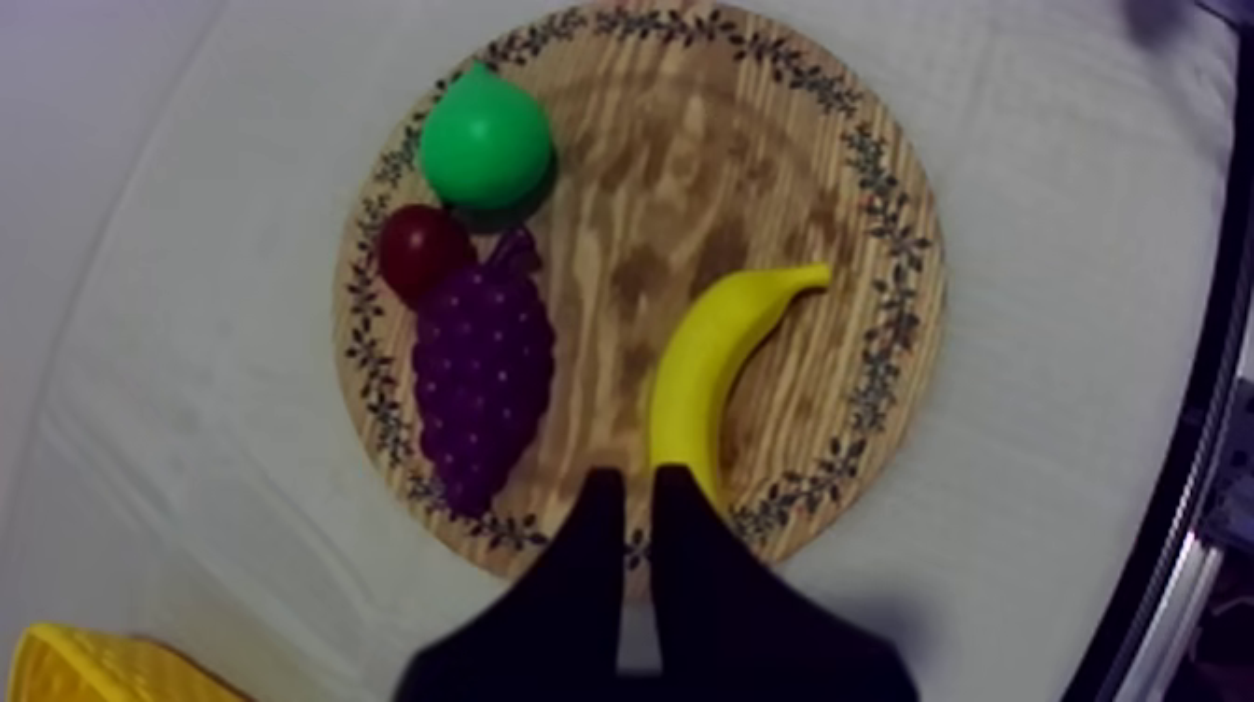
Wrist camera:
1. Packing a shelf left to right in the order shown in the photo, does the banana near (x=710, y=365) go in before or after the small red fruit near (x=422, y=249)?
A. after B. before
A.
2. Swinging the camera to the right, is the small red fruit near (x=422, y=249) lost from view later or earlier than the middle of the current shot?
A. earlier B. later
A.
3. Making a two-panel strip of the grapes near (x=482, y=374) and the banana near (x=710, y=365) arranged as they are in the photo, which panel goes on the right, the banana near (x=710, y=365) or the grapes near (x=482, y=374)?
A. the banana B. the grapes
A.
